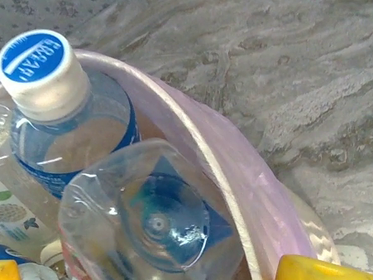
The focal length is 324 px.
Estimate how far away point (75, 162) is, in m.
0.142
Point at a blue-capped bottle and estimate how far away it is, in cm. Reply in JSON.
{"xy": [57, 109], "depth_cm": 12.7}
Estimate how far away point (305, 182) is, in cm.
35.9
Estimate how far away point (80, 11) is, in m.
0.674
